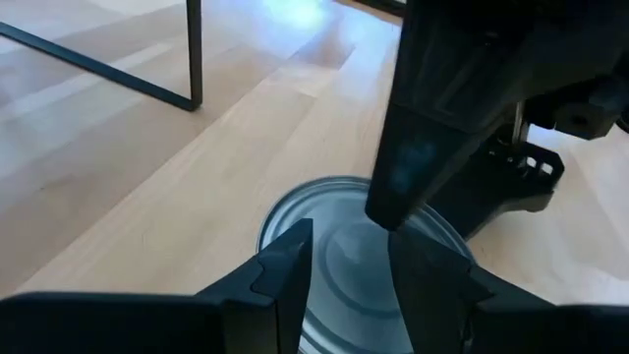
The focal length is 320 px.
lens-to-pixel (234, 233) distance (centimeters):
13.4
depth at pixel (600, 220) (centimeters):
20.1
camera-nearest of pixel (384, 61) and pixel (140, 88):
pixel (140, 88)
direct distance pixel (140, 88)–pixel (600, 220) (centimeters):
29.6
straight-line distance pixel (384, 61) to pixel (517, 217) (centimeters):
18.2
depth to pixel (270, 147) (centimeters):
17.6
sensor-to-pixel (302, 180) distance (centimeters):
16.5
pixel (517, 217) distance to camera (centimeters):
18.5
